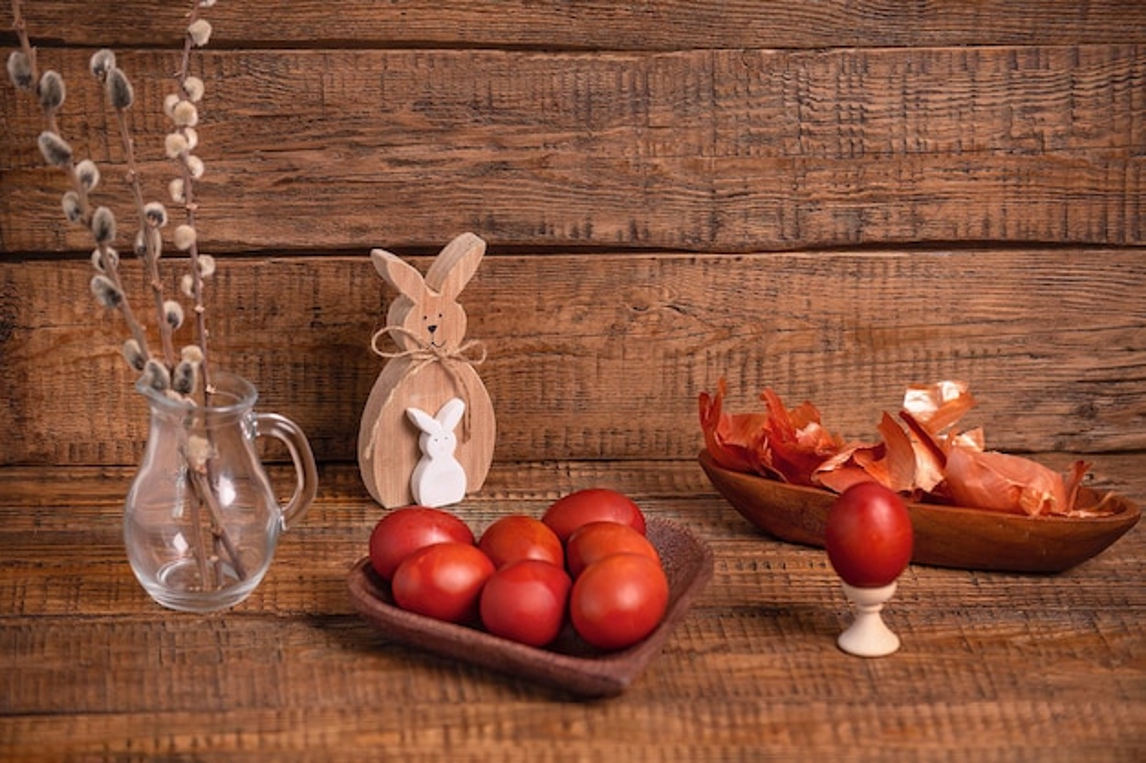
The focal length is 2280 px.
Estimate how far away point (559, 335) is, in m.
1.520
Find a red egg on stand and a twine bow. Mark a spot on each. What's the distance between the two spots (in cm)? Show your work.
Red egg on stand: pixel (868, 560), depth ≈ 124.0 cm
Twine bow: pixel (429, 357), depth ≈ 142.8 cm
Offset in the image plane ≈ 27.4 cm
Depth offset = 142.8 - 124.0 = 18.8 cm
Straight-line distance = sqrt(offset in the image plane^2 + depth offset^2) = sqrt(27.4^2 + 18.8^2) = 33.2 cm
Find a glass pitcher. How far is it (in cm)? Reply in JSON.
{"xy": [211, 496], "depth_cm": 126.7}
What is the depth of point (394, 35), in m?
1.450
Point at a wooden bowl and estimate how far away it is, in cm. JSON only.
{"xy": [938, 524], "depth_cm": 135.8}
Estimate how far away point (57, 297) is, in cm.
147.6
